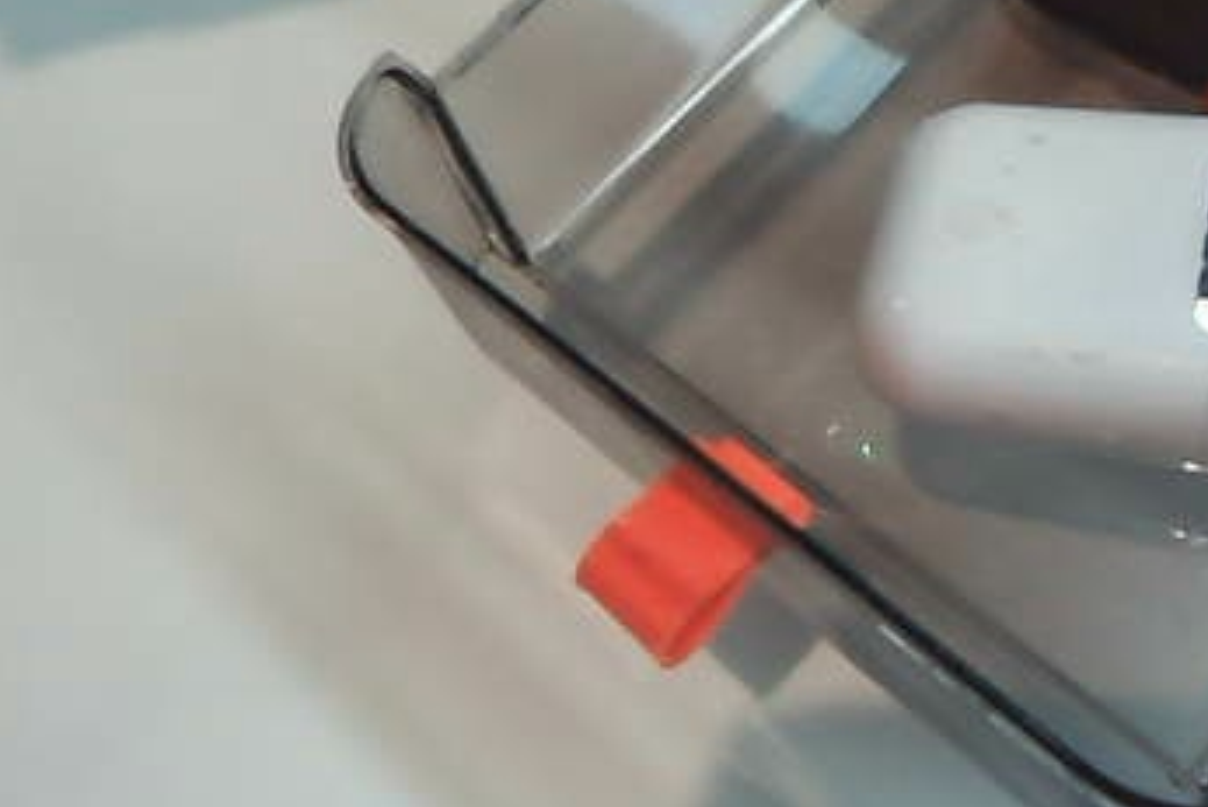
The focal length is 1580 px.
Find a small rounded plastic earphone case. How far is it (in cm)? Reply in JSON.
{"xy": [1118, 302], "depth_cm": 17.8}
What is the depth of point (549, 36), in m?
0.20
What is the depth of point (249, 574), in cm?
27.5
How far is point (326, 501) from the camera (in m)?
0.28
